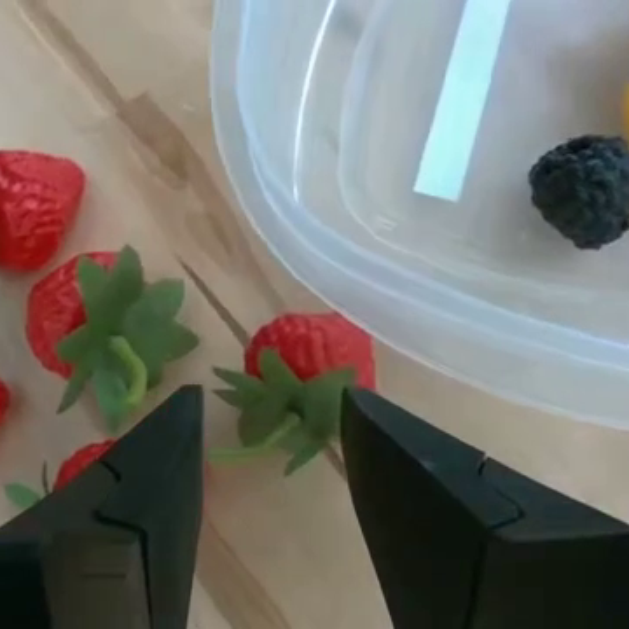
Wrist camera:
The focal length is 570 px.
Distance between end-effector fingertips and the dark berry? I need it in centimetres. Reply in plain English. Close to 9.2 cm.
